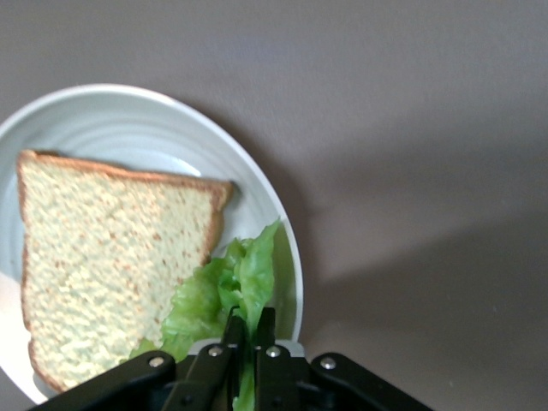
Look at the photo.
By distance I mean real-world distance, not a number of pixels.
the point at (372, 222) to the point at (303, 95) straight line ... 0.076 meters
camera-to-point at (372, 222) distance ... 0.177 meters
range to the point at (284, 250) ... 0.182 meters
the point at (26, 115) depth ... 0.170 meters
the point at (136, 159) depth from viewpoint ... 0.181 meters
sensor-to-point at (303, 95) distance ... 0.172 meters
